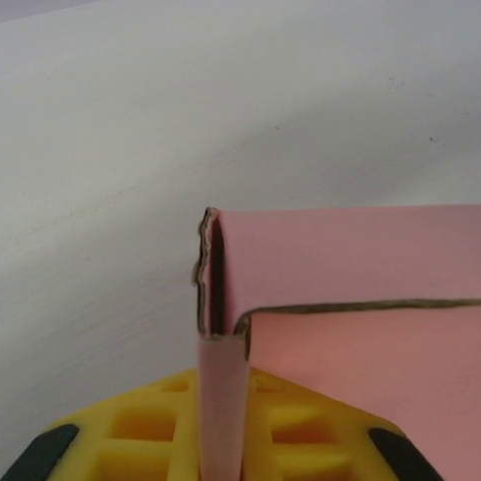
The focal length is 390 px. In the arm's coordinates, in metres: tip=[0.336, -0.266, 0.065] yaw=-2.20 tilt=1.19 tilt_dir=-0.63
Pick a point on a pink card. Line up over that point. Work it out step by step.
Pink card: pixel (222, 402)
Going straight down, the gripper lands at: (222, 448)
Offset right in the image ≈ -0.001 m
Offset up in the image ≈ -0.016 m (as if seen from straight overhead; perspective puts the point's pixel above the landing spot)
Image right, in the arm's axes = (cos(yaw), sin(yaw)) = (cos(-2.20), sin(-2.20)) = (-0.589, -0.808)
Image up, in the arm's axes = (-sin(yaw), cos(yaw)) = (0.808, -0.589)
Move = offset right · image right + offset up · image up = -0.001 · (-0.589, -0.808) + (-0.016) · (0.808, -0.589) = (-0.012, 0.010) m
Goal = tip + move = (0.336, -0.266) + (-0.012, 0.010) = (0.324, -0.256) m
Distance to move = √((-0.012)² + 0.010²) = 0.016 m
Lined up already (within 0.02 m)? 0.016 < 0.02, so yes
